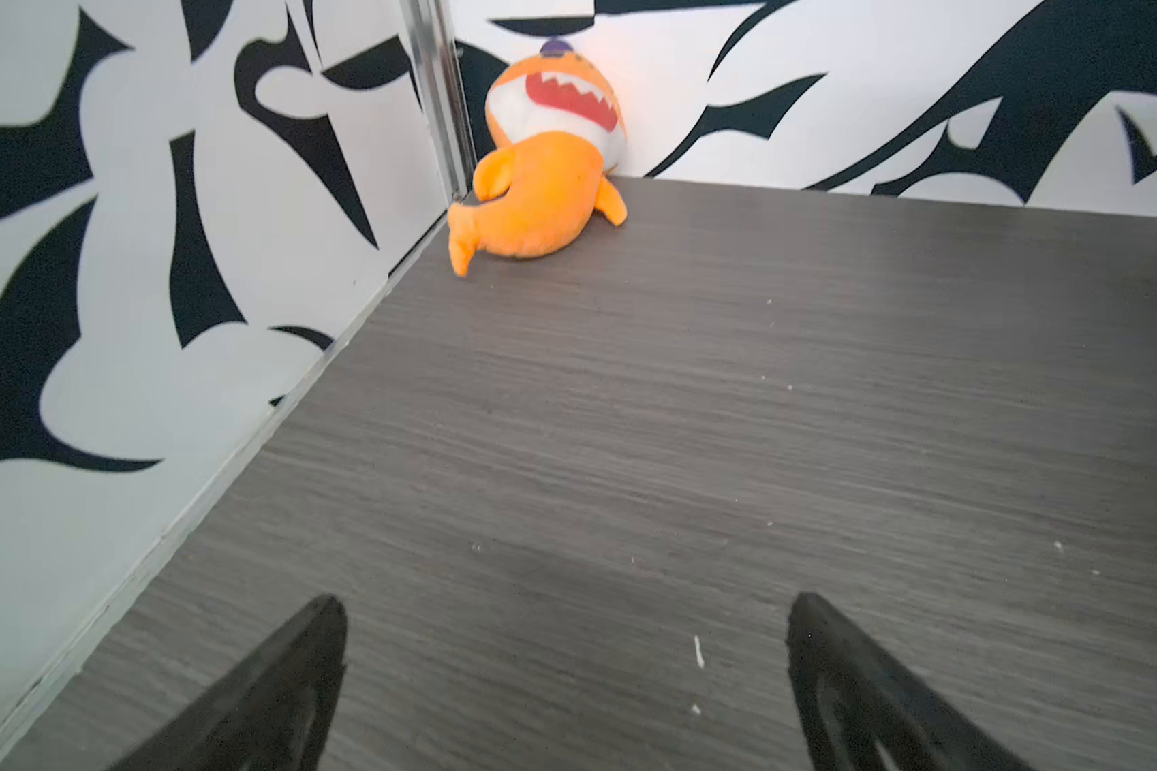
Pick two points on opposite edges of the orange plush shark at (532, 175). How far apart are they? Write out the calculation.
True size ≈ 15.3 cm
Edges: (506, 69), (552, 251)
Size in pixels = √((552 - 506)² + (251 - 69)²) = 188 px
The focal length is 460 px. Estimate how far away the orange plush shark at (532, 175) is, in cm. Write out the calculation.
Distance = focal length × true size / size in pixels = 460 × 15.3 / 188 = 37.4 cm
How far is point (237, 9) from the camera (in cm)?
28.3
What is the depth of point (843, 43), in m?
0.370
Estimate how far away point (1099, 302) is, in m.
0.294
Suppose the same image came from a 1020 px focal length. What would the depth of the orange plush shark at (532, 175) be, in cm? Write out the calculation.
Distance = focal length × true size / size in pixels = 1020 × 15.3 / 188 = 83.0 cm
